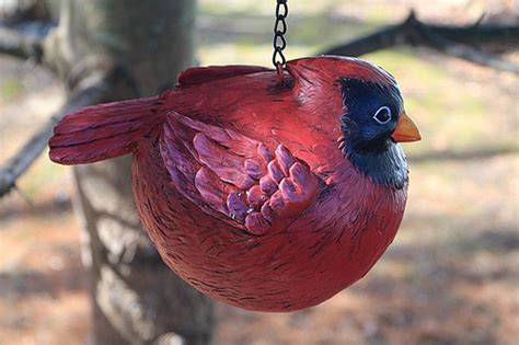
- Please report the distance between the lens and the ceramic bird figurine at (260, 174). Tell me briefly.
- 58.8 cm or so.
- Looking at this photo, what's the depth of pixel (345, 161)? Tell me briefly.
- I'd estimate 60.2 cm.
- need distance pixel (359, 116) to the ceramic bird figurine at (260, 174)
Tell me briefly.
- About 6.4 cm, straight-line.
- How distant is pixel (345, 161) from pixel (394, 198)? Tell me briefly.
- approx 3.8 cm
- Tell me if pixel (359, 116) is nearer to the camera than 40 cm. Yes or no?
- No
- Determine whether pixel (182, 260) is located at a distance greater than 41 cm from the camera. Yes or no?
- Yes
